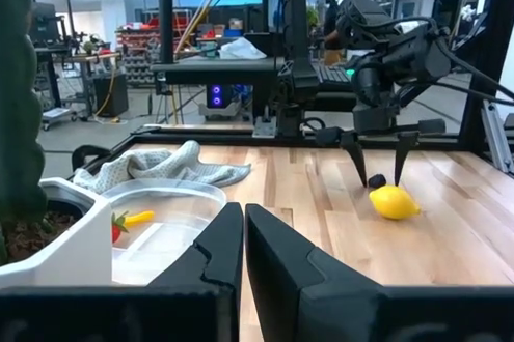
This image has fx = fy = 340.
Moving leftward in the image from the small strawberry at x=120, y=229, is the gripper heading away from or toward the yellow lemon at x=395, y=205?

Away from

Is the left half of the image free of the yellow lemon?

Yes

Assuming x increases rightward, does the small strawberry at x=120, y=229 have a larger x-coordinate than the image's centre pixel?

No

